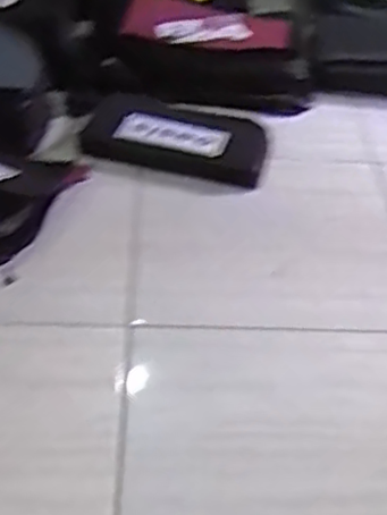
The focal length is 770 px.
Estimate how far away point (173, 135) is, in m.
1.229
